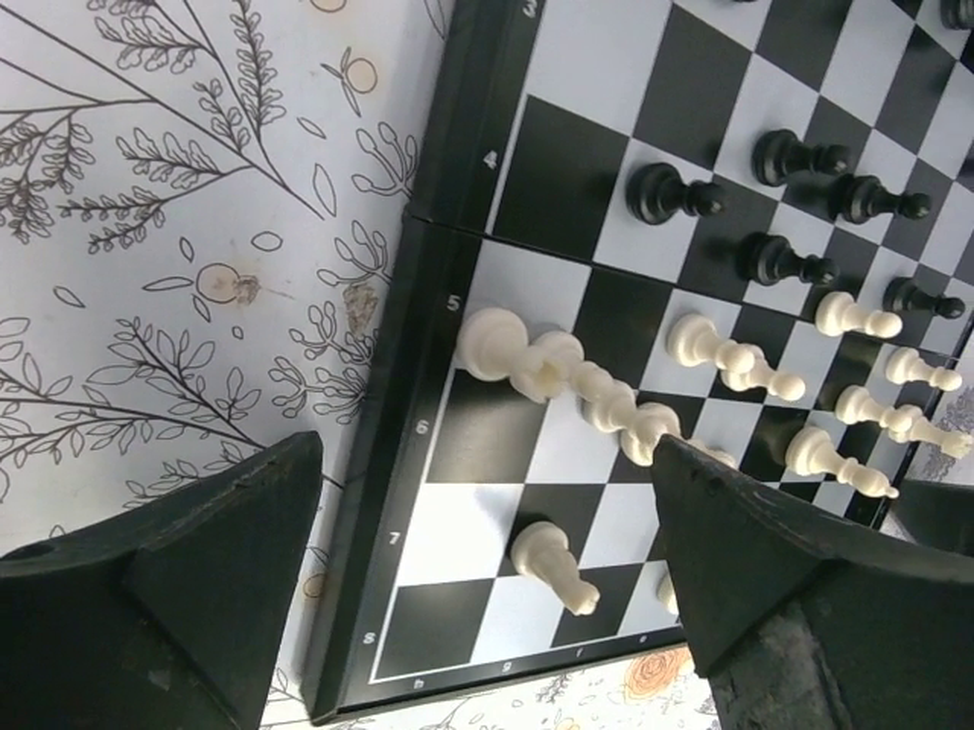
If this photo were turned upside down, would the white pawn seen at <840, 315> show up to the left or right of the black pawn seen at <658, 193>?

Left.

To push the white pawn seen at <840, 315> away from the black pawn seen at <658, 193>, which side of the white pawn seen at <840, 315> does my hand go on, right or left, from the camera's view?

Left.

